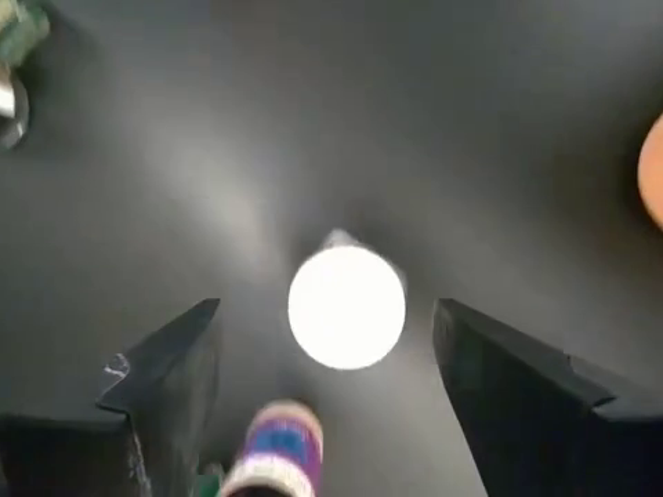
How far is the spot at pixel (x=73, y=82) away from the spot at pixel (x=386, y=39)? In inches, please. 8.0 inches
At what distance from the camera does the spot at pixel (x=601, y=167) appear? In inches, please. 10.7 inches
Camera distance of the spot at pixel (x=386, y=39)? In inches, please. 10.7 inches
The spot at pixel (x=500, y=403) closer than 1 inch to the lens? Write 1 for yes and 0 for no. 0
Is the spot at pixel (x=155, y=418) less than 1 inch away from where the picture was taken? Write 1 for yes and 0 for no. 0
